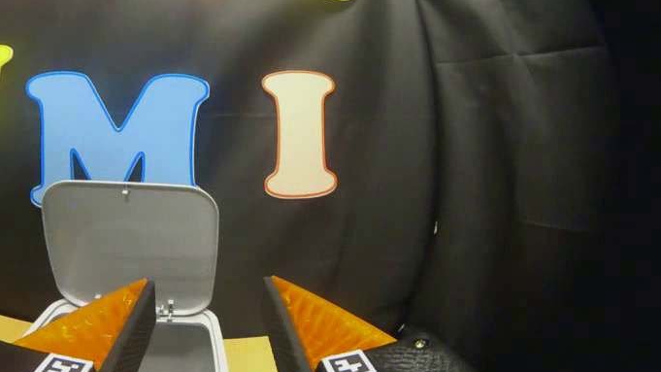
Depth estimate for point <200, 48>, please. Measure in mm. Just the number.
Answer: 489
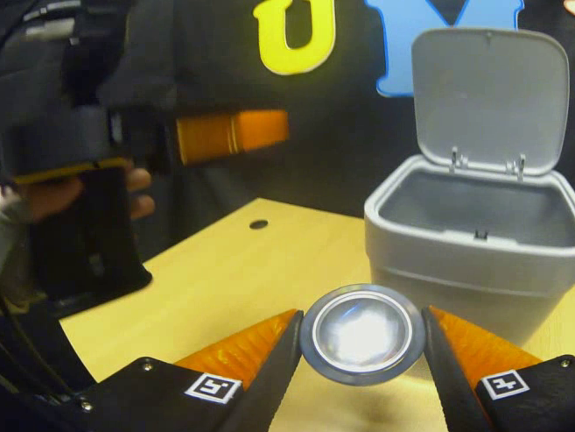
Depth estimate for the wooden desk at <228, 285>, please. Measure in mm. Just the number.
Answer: 501
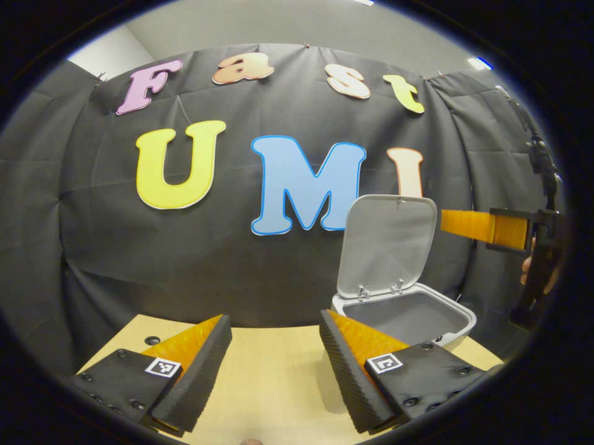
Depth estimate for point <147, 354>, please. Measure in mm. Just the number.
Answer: 58
